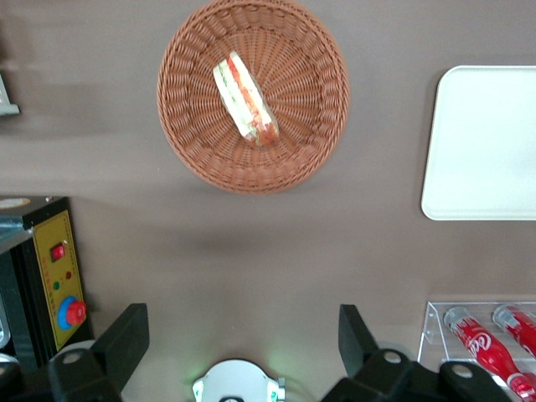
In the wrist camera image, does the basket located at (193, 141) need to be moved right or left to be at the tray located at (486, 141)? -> right
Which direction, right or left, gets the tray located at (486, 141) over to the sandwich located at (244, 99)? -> left
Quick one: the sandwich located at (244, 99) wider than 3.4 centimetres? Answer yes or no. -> yes
